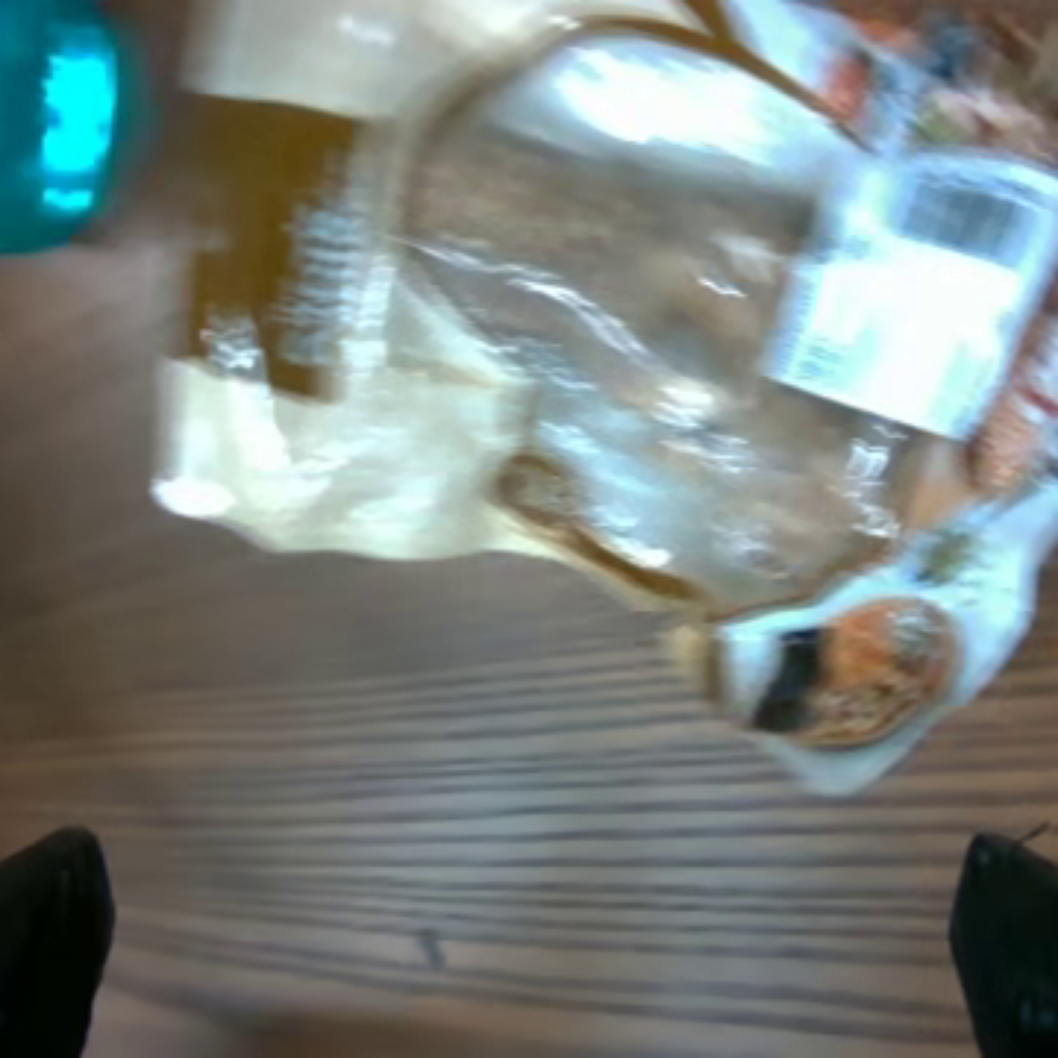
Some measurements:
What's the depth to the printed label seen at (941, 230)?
About 18.0 centimetres
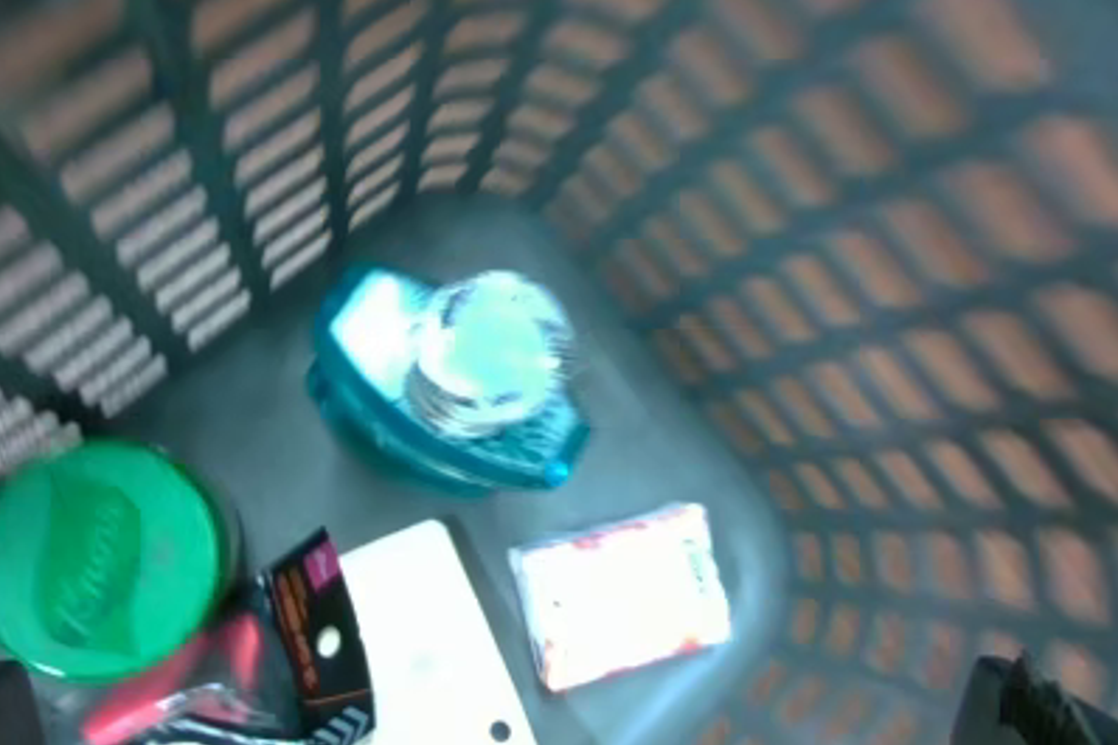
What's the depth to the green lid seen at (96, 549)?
About 25.0 centimetres
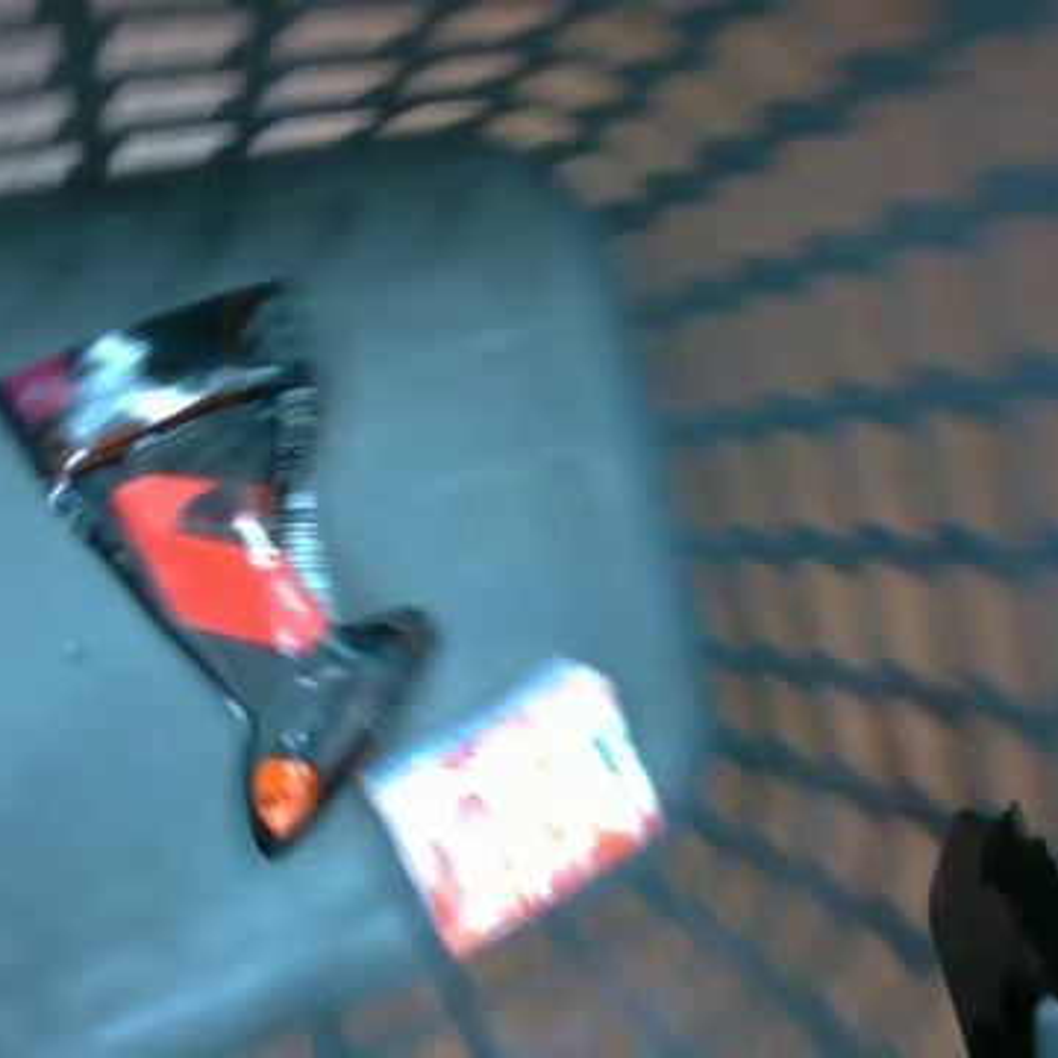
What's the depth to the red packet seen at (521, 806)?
About 26.6 centimetres
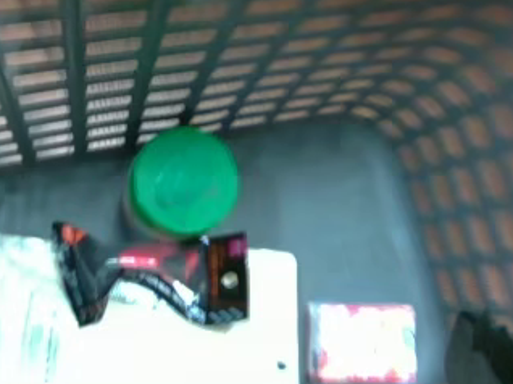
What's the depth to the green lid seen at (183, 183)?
About 31.6 centimetres
